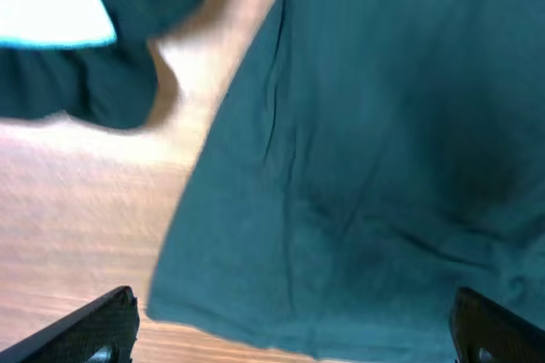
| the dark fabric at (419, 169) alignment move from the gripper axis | 9.7 cm right; 4.0 cm down |
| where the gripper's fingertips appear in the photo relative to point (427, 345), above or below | above |
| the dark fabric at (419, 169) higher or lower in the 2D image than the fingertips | higher |
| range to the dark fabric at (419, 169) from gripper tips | 20.7 cm |
